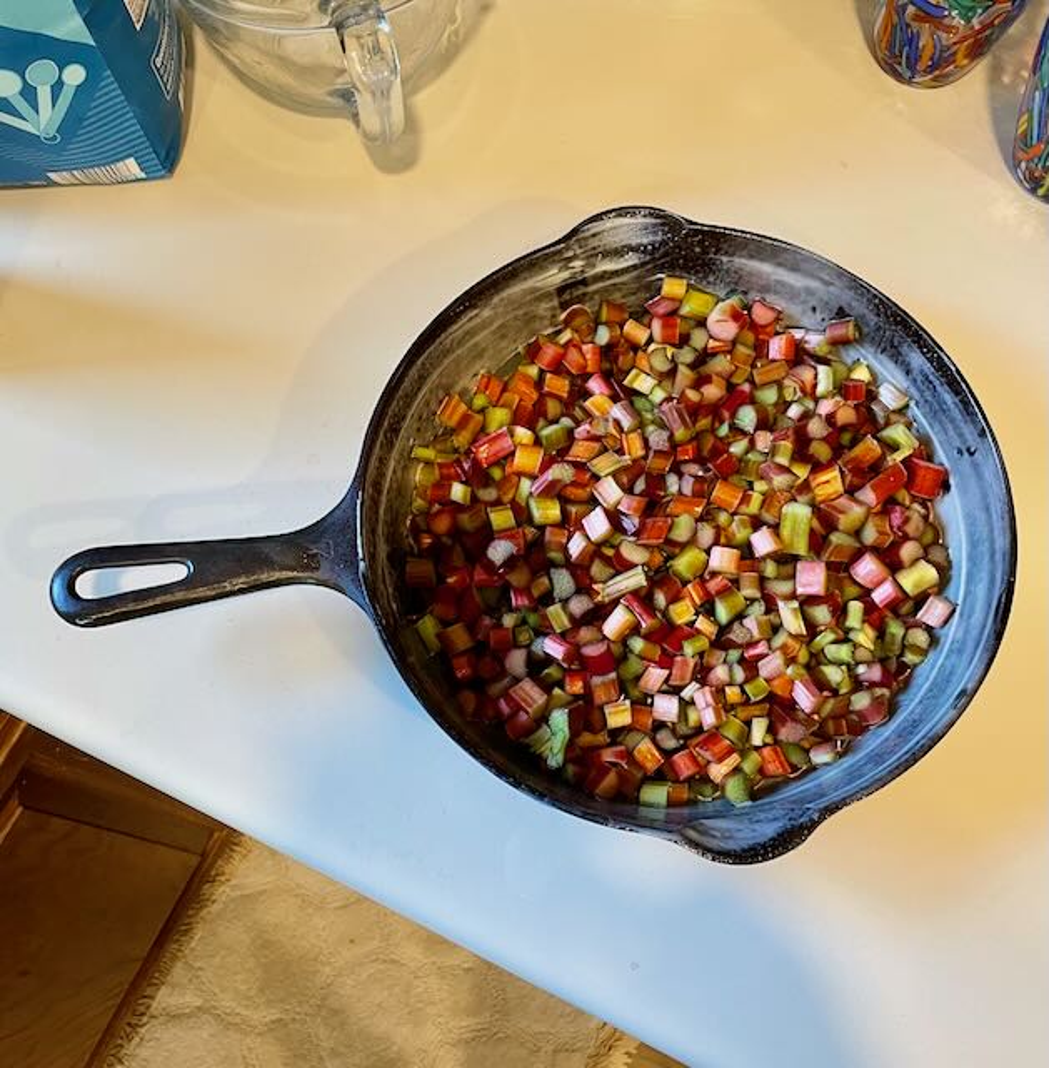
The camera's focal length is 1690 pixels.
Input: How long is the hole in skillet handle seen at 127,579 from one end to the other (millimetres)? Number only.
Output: 52
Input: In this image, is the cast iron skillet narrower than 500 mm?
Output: Yes.
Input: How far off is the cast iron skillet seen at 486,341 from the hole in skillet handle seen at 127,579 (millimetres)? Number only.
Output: 193
